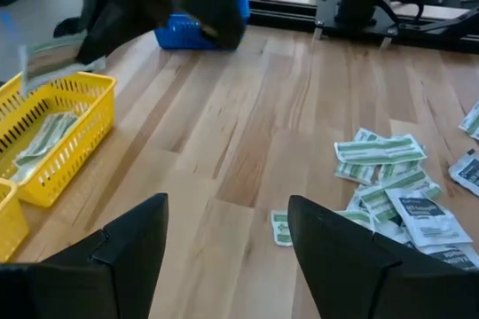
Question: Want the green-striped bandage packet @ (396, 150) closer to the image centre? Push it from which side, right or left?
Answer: Right.

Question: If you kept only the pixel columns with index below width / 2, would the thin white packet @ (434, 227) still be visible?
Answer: No.

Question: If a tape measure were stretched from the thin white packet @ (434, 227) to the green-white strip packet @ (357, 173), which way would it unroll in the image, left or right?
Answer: Left.

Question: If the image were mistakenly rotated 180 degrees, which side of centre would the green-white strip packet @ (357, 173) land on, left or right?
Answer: Left.

